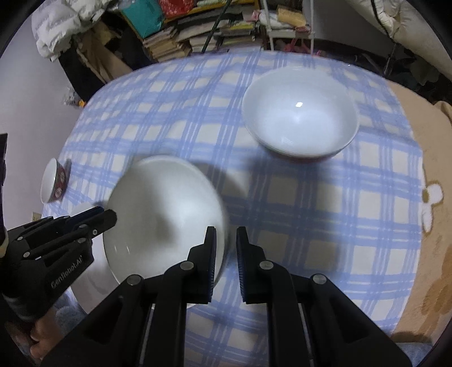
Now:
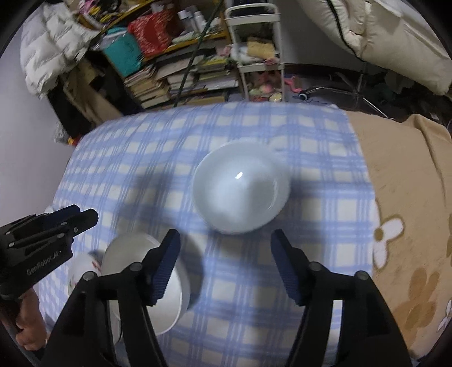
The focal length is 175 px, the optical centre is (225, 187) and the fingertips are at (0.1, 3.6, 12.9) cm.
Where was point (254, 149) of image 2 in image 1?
[313, 78]
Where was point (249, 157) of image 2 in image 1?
[309, 88]
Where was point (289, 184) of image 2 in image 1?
[358, 119]
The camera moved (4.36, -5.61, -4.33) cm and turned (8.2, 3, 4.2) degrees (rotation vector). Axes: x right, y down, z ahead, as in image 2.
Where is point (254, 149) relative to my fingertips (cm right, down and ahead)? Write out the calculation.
Same point in image 1: (313, 78)
Lens distortion: too large to triangulate
Depth by eye: about 20.8 cm
Right of the camera: about 3.6 cm
Down from the camera: about -4.7 cm
Offset = (right, down, depth) - fingertips = (3.6, -4.7, 20.8) - (0.1, 3.6, 12.9) = (3.5, -8.3, 7.9) cm
Between the fingers? no
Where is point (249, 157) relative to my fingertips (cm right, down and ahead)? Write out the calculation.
Same point in image 1: (309, 88)
Lens distortion: too large to triangulate
Depth by eye: about 21.9 cm
Right of the camera = (x - centre x) * depth / focal length = (249 - 225) * 21.9 / 175 = 3.0 cm
Down from the camera = (y - centre y) * depth / focal length = (157 - 187) * 21.9 / 175 = -3.8 cm
Offset = (right, down, depth) - fingertips = (3.0, -3.8, 21.9) - (0.1, 3.6, 12.9) = (2.9, -7.4, 9.0) cm
Between the fingers? no
